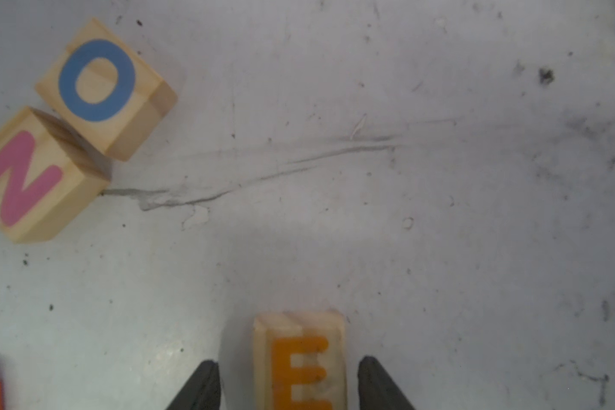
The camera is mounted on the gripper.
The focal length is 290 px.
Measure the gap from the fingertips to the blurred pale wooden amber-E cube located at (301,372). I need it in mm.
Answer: 7 millimetres.
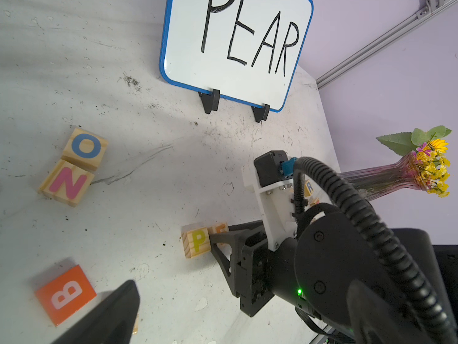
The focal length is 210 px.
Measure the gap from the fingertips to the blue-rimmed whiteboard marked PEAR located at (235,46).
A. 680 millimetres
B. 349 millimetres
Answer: B
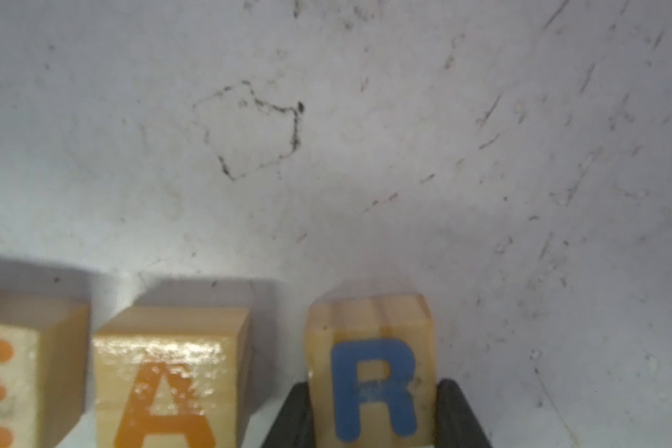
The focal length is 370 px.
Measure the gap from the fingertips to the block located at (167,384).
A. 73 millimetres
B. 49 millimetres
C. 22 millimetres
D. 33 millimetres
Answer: B
